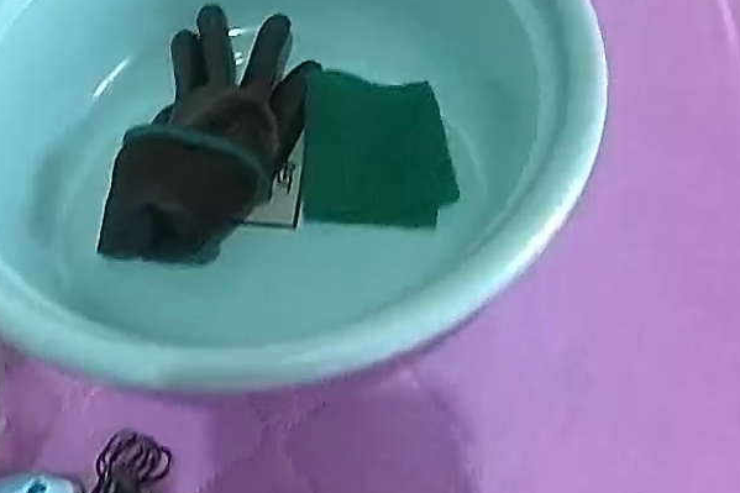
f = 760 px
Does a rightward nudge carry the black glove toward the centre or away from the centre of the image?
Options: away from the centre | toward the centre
toward the centre
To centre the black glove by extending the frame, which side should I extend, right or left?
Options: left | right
left
